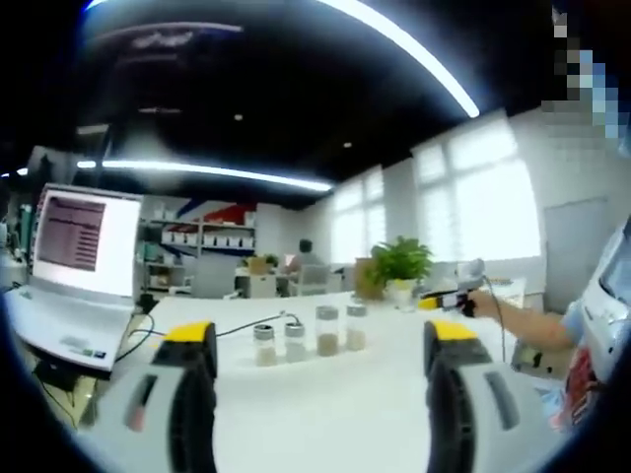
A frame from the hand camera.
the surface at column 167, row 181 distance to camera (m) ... 3.92
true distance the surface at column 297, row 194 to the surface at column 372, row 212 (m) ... 2.49
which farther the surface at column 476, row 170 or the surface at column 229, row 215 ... surface at column 229, row 215
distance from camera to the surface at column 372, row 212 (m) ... 3.59
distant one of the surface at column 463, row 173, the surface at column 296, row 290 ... surface at column 296, row 290
